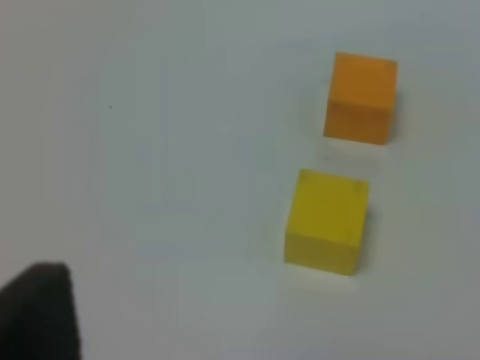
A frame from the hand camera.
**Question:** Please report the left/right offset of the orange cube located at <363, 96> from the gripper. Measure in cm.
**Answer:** 5.8 cm right

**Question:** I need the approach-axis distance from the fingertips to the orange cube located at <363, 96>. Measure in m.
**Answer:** Approximately 0.287 m

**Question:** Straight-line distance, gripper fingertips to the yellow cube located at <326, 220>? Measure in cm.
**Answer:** Approximately 24.5 cm

